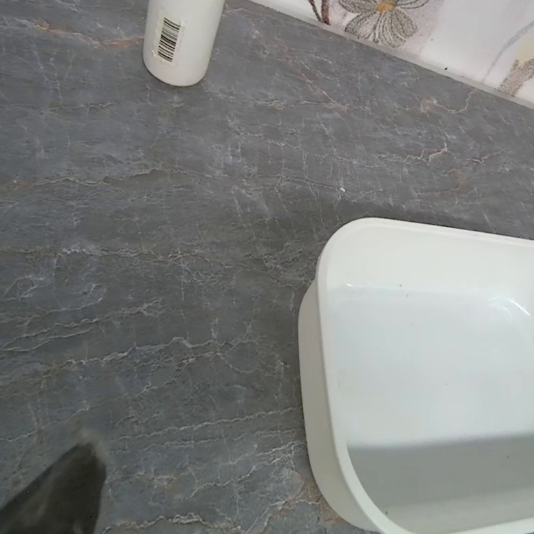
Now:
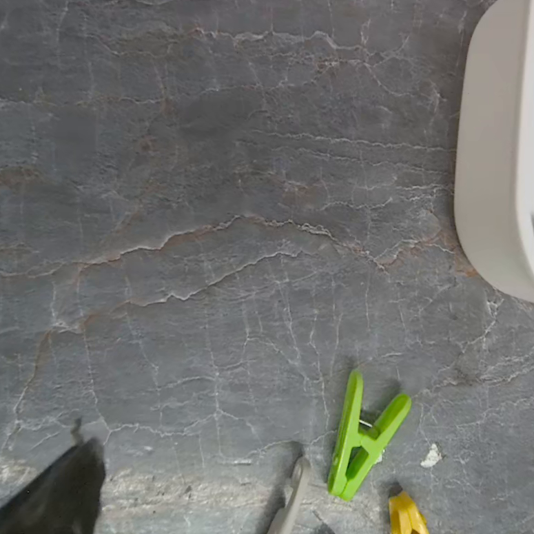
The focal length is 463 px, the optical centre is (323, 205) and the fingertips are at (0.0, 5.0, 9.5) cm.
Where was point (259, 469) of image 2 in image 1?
out of view
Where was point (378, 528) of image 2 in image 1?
out of view
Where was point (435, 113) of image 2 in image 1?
[282, 379]
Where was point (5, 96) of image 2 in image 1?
out of view
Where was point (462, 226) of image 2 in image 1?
[317, 477]
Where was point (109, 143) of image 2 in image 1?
out of view
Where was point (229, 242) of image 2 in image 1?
out of view
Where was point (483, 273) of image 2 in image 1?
[345, 518]
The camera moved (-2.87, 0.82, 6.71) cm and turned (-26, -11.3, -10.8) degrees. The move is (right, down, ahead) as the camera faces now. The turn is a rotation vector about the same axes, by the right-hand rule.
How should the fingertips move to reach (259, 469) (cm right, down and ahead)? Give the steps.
In image 1: out of view, so can't triangulate
Estimated depth ~ 19.4 cm
Right of the camera ~ -2.7 cm
Down from the camera ~ 10.4 cm
From the fingertips = (right, down, depth) - fingertips = (-2.7, 10.4, 19.4) - (0.0, 5.0, 9.5) = (-2.7, 5.4, 9.9) cm
Would the fingertips close on that exact spot? no
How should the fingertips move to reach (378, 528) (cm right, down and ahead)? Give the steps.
In image 1: out of view, so can't triangulate
Estimated depth ~ 20.8 cm
Right of the camera ~ 2.5 cm
Down from the camera ~ 13.6 cm
From the fingertips = (right, down, depth) - fingertips = (2.5, 13.6, 20.8) - (0.0, 5.0, 9.5) = (2.5, 8.6, 11.3) cm
Would the fingertips close on that exact spot? no
